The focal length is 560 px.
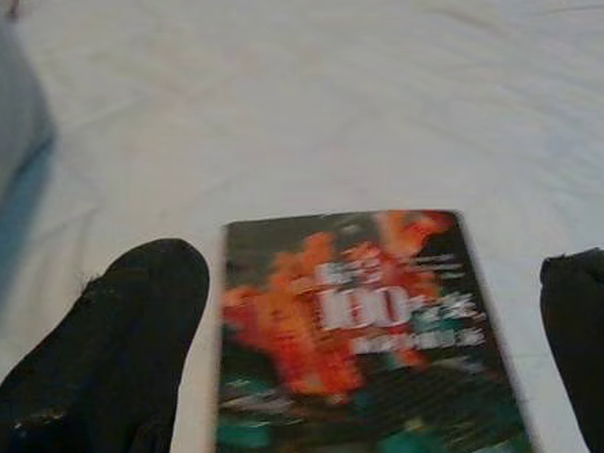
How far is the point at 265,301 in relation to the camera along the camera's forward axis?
0.911 ft

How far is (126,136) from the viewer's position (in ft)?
1.242

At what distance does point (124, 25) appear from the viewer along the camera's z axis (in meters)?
0.499

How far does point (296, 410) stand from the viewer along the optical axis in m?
0.238

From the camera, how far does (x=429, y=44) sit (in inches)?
19.71

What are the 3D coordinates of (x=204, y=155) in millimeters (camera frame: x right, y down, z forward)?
(-64, -47, 369)

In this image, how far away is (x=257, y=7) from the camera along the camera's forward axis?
53.8 cm

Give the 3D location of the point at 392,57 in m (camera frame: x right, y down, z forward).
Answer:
(0.080, -0.148, 0.480)

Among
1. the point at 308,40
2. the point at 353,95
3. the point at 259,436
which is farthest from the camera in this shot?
the point at 308,40

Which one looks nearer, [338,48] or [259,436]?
[259,436]

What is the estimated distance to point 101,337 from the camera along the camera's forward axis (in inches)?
2.66

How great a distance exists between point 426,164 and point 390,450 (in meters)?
0.205

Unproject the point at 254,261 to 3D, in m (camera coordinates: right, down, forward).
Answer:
(-0.025, 0.019, 0.298)

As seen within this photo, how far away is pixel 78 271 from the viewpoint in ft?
0.951

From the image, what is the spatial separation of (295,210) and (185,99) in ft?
0.480

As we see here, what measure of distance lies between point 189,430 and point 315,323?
77mm

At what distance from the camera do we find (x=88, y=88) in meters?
0.420

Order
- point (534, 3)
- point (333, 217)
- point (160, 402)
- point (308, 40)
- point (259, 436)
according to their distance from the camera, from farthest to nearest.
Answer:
1. point (534, 3)
2. point (308, 40)
3. point (333, 217)
4. point (259, 436)
5. point (160, 402)

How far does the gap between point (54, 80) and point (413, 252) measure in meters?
0.304

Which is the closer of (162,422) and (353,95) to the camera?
(162,422)

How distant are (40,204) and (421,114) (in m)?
0.270

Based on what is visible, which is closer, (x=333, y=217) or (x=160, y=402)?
(x=160, y=402)

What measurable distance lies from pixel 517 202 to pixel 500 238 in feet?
0.130
